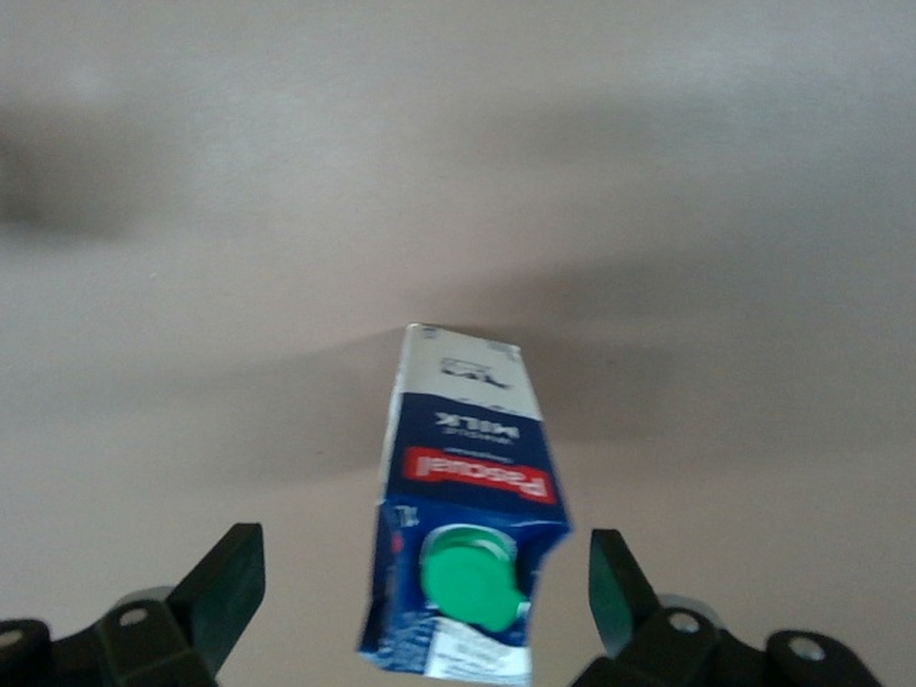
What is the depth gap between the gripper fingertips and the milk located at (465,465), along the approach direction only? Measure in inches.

About 2.0 inches.

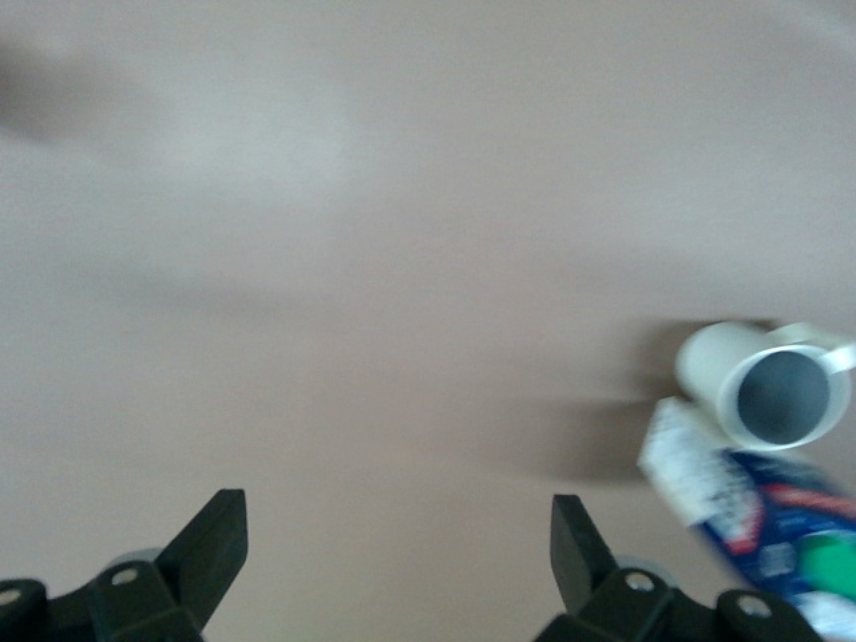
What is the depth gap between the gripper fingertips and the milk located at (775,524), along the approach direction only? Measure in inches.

About 6.4 inches.

